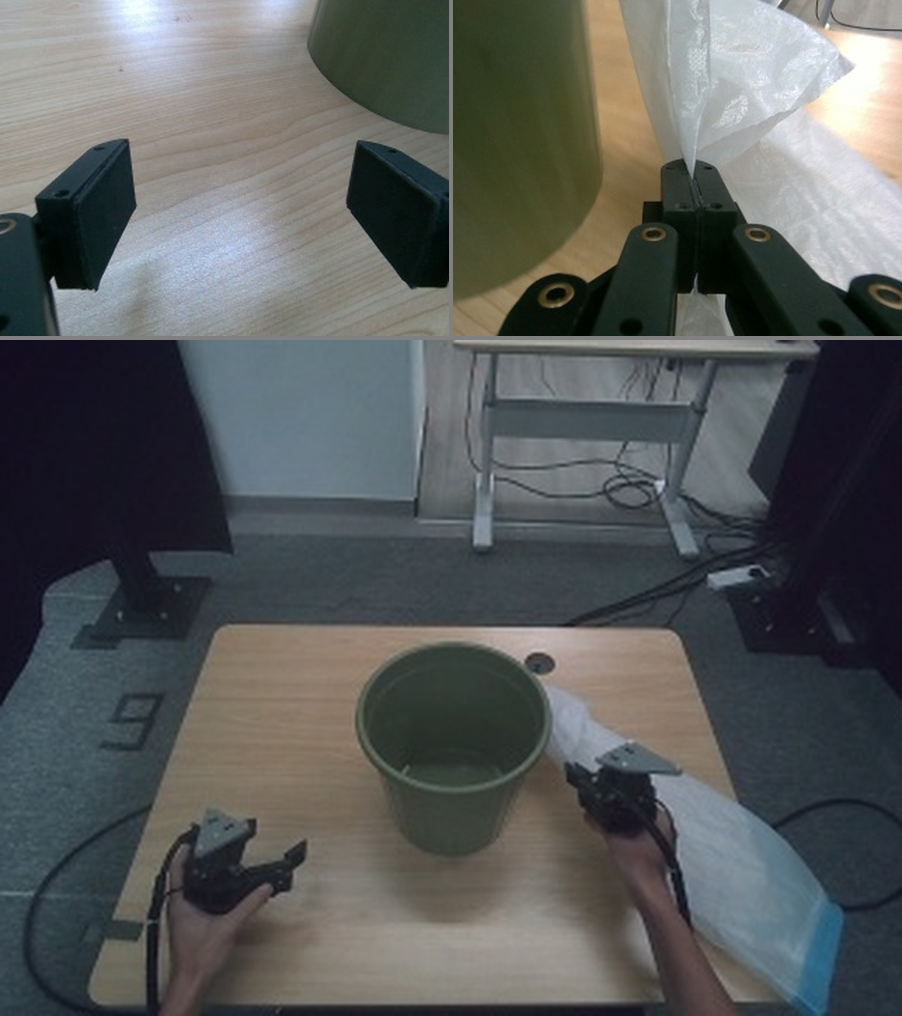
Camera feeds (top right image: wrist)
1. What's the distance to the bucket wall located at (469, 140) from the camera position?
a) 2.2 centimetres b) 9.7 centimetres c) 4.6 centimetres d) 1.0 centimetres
b)
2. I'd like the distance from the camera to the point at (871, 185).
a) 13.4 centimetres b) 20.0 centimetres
b)
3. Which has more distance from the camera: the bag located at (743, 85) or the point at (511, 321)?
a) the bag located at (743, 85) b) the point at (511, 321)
a)
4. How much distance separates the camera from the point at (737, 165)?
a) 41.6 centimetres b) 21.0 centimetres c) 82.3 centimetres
b)
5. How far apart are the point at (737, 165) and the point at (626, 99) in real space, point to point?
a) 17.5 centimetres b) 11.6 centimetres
b)
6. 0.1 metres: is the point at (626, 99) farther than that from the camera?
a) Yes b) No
a)
